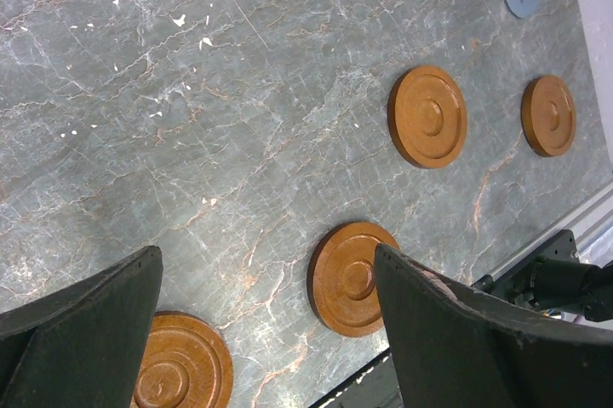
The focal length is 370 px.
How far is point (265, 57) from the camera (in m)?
0.317
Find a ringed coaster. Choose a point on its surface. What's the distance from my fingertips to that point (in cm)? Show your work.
Where the fingertips would meet: at (265, 251), depth ≈ 14.9 cm
Ringed coaster: at (340, 280), depth ≈ 34.3 cm
Forward = object depth - fingertip depth = 34.3 - 14.9 = 19.4 cm
Right of the fingertips ≈ 6.7 cm
Down from the fingertips ≈ 5.1 cm
Straight-line distance = √(forward² + right² + down²) = √(19.4² + 6.7² + 5.1²) = 21.1 cm
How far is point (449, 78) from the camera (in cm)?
40.1
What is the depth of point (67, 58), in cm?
25.2
